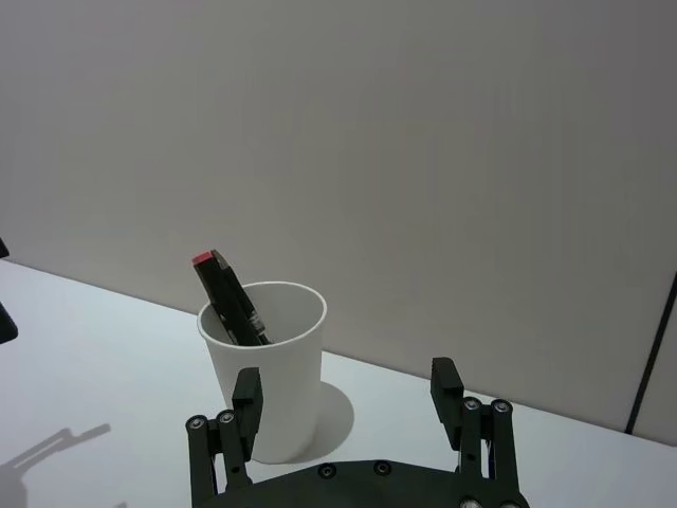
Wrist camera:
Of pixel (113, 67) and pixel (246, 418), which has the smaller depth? pixel (246, 418)
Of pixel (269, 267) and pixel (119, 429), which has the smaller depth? pixel (119, 429)
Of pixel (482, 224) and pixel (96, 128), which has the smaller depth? pixel (482, 224)
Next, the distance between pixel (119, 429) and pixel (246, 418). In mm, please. 248 millimeters
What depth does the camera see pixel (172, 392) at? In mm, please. 375 millimeters
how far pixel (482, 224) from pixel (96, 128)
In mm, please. 426 millimeters
